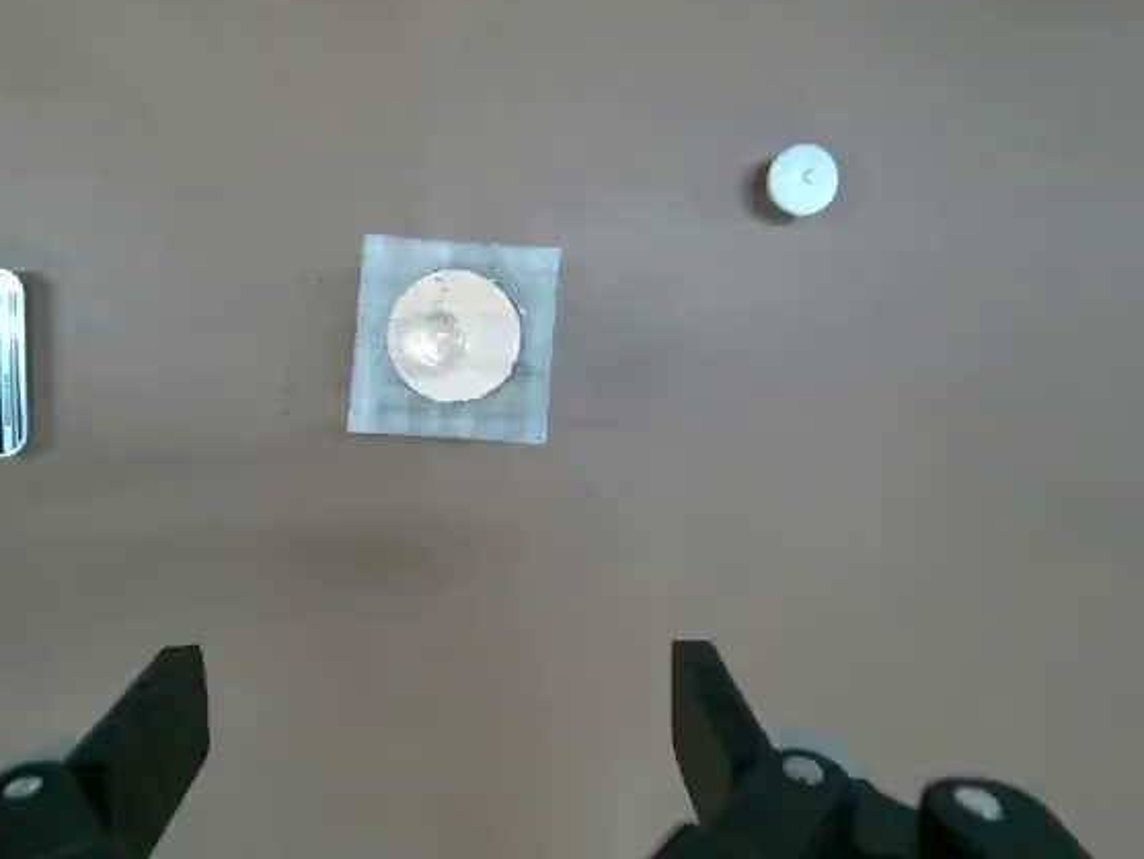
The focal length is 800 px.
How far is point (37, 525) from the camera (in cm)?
64.3
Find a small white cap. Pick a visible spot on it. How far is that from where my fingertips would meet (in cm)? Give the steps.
Where the fingertips would meet: at (445, 648), depth ≈ 15.6 cm
Small white cap: at (804, 171), depth ≈ 58.5 cm
Ahead = object depth − fingertip depth = 58.5 − 15.6 = 42.9 cm
Right of the fingertips ≈ 24.1 cm
Down from the fingertips ≈ -20.1 cm
Straight-line distance = √(ahead² + right² + down²) = √(42.9² + 24.1² + (-20.1)²) = 53.2 cm
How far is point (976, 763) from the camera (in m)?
0.625
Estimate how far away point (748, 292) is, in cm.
61.6
